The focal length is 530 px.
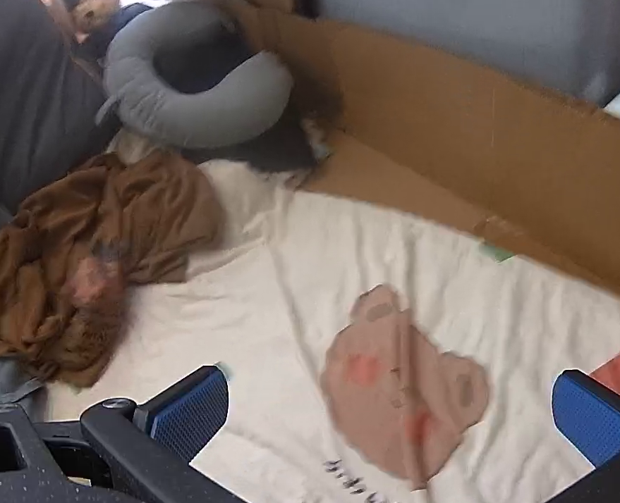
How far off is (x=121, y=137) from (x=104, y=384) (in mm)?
404

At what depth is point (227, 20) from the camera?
0.85 metres

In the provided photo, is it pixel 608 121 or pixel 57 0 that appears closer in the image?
pixel 608 121

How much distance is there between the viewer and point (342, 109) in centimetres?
84.9

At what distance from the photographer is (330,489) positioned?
0.51m

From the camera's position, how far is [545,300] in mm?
584

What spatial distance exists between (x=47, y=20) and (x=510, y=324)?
0.83 m

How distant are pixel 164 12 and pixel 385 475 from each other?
78.4 centimetres

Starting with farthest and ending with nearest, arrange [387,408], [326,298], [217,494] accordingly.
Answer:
[326,298], [387,408], [217,494]

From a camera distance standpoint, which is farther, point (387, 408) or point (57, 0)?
point (57, 0)

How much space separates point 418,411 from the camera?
1.773ft

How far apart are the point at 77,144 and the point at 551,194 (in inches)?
27.76

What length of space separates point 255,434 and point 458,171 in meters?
0.44

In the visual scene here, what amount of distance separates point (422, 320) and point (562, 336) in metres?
0.17

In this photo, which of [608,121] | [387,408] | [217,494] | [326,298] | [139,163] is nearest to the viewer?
[217,494]

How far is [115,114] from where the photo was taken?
81.4cm

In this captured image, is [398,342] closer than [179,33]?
Yes

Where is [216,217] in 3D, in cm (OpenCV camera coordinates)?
(-13.2, -4.7, 73.1)

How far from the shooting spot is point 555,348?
0.55 metres

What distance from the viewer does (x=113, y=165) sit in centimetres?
78.9

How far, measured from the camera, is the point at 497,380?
54.0 cm

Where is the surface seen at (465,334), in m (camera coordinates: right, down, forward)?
(0.177, 0.097, 0.584)

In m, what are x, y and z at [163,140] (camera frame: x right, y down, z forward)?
(-0.227, -0.166, 0.771)
